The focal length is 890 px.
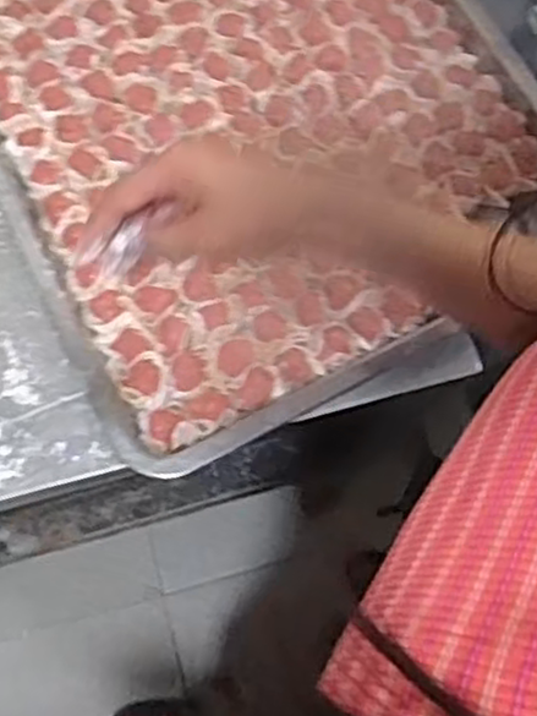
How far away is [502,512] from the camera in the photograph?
284 mm

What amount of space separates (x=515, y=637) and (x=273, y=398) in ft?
1.184

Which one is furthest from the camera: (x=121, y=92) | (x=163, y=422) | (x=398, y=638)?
(x=121, y=92)

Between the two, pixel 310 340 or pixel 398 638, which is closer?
pixel 398 638

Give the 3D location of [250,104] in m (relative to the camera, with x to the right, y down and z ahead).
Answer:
(-0.014, -0.191, 0.658)

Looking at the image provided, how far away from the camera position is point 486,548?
27.6cm

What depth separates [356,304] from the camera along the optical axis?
2.022 ft

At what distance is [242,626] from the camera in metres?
1.338

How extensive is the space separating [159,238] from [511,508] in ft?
0.819

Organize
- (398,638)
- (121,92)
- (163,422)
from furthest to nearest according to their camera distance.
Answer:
1. (121,92)
2. (163,422)
3. (398,638)

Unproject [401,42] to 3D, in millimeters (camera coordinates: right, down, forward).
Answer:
(102, -243, 671)

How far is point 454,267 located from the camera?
0.471 m

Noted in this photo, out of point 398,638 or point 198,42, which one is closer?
point 398,638

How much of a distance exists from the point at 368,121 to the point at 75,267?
0.242 m

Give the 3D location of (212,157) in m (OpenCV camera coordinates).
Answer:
(-0.028, -0.101, 0.439)

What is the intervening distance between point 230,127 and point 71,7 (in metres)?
0.164

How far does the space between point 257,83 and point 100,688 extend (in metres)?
0.971

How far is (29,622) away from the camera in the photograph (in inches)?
52.48

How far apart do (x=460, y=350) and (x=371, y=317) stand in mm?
64

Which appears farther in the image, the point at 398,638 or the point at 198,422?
the point at 198,422

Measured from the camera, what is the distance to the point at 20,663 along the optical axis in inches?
51.97

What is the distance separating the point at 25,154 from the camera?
637 mm

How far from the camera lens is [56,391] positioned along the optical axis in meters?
0.623
